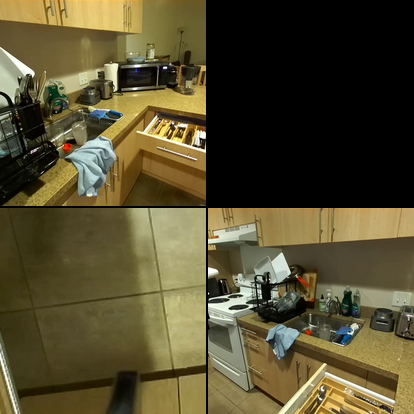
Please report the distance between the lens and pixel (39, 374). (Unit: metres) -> 1.44
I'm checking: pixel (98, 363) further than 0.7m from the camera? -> Yes
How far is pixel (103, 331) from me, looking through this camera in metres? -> 1.38
